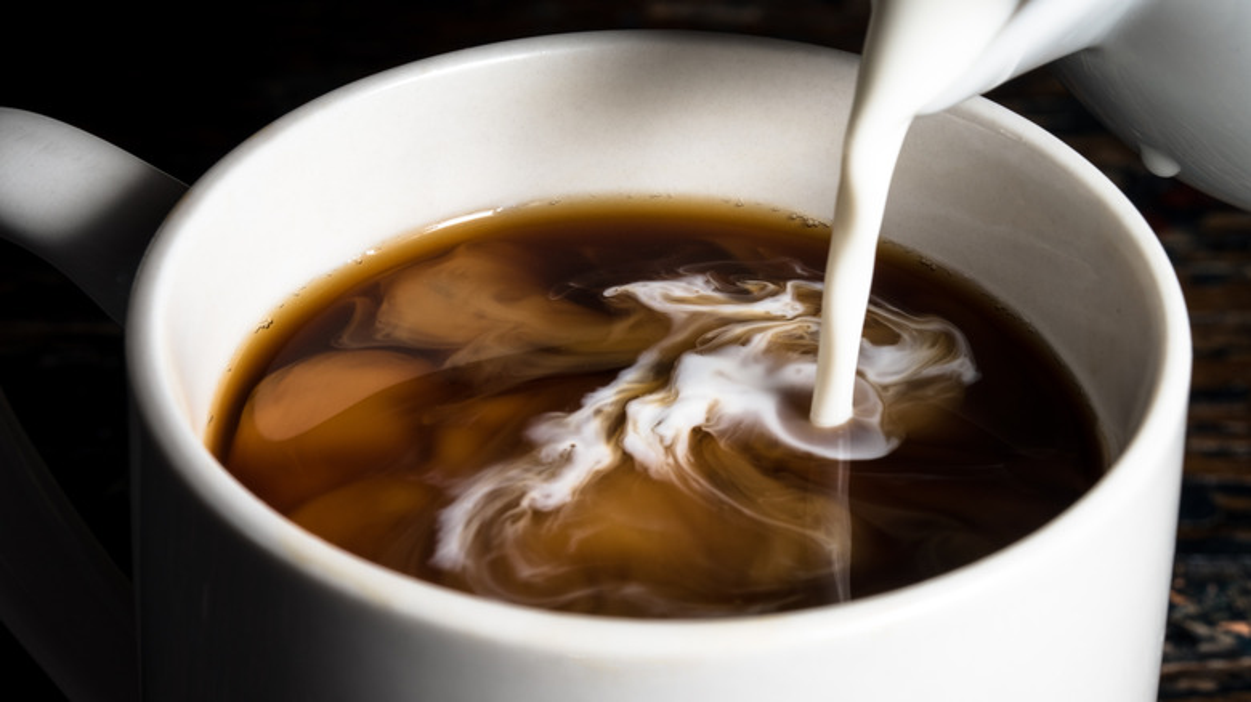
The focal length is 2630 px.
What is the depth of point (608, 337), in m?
0.284
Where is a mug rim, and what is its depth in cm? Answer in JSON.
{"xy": [576, 624], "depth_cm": 20.3}
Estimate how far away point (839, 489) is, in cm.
25.6
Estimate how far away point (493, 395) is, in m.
0.272
